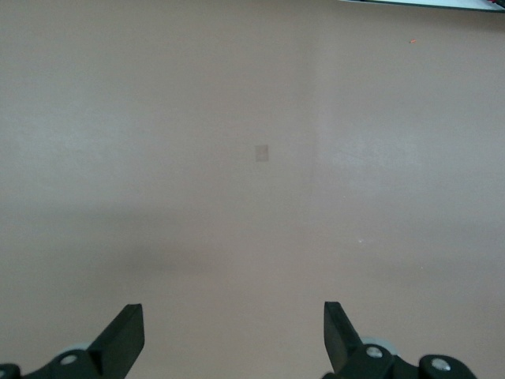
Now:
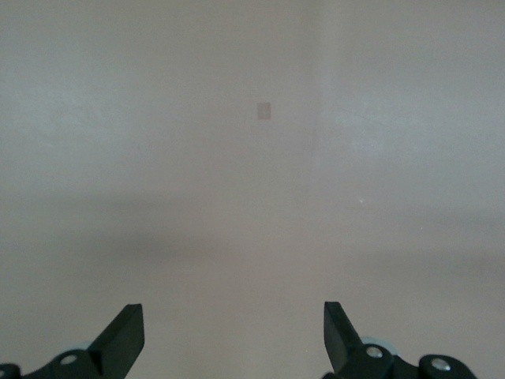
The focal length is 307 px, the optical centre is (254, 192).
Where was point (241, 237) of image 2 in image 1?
[241, 278]
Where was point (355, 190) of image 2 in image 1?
[354, 230]
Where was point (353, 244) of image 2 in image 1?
[354, 284]
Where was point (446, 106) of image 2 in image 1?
[440, 147]
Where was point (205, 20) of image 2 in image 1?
[204, 67]
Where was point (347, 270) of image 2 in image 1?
[348, 311]
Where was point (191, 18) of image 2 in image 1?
[190, 65]
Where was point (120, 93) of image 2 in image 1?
[120, 137]
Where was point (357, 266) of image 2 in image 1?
[357, 306]
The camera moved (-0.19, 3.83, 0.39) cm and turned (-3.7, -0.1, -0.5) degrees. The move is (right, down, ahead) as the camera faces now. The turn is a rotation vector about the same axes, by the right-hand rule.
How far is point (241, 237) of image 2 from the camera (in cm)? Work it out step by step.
Match in image 1: (241, 278)
Lens distortion: small
Corrected for the turn = (241, 278) rotated by (3.7, 0.1, 0.5) degrees = (241, 257)
Disparity in y = 257 - 237 = 20 px
Pixels from centre = 257 - 192 = 65 px
Depth = (focal length × move down - pixels from centre × move ahead) / disparity = (307 × 3.83 - 65 × 0.39) / 20 = (1175.81 - 25.35) / 20 = 1150.46 / 20 = 57.5 cm
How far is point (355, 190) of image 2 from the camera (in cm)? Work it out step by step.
Match in image 1: (354, 230)
Lens distortion: small
Corrected for the turn = (354, 230) rotated by (3.7, 0.1, 0.5) degrees = (354, 211)
Disparity in y = 211 - 190 = 21 px
Pixels from centre = 211 - 192 = 19 px
Depth = (focal length × move down - pixels from centre × move ahead) / disparity = (307 × 3.83 - 19 × 0.39) / 21 = (1175.81 - 7.41) / 21 = 1168.4 / 21 = 55.6 cm
